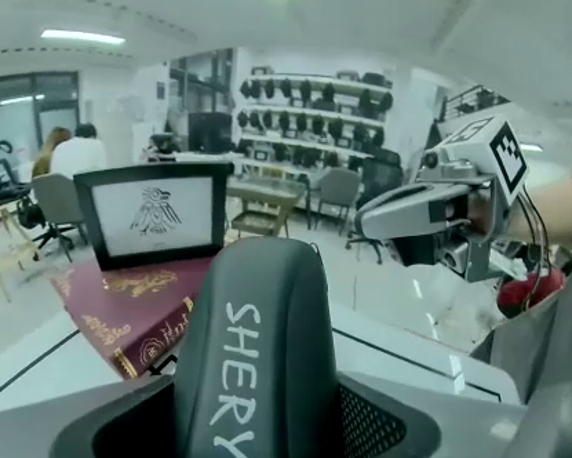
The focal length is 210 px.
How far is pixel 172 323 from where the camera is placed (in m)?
0.157

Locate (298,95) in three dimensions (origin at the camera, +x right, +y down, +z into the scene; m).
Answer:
(0.195, -1.722, 2.572)

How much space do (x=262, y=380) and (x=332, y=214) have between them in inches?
114.88

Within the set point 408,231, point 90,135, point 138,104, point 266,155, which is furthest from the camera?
point 138,104

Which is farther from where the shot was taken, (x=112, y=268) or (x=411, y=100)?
(x=411, y=100)

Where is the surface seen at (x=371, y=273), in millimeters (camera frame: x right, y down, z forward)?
(823, 405, 1922)

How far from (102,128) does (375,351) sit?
17.016 ft

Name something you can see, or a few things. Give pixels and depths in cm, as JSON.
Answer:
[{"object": "case", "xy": [262, 397], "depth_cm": 6.5}]

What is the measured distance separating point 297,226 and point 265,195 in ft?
4.185

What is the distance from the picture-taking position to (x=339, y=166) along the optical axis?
106.65 inches

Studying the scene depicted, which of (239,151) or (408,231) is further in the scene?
(239,151)

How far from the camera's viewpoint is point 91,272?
174 millimetres

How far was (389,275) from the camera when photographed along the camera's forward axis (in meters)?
1.950

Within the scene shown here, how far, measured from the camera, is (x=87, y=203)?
0.154m

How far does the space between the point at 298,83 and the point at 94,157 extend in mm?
2434

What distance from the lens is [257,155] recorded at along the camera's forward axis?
9.902 feet

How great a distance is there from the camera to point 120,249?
0.189m

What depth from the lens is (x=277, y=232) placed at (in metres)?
1.542
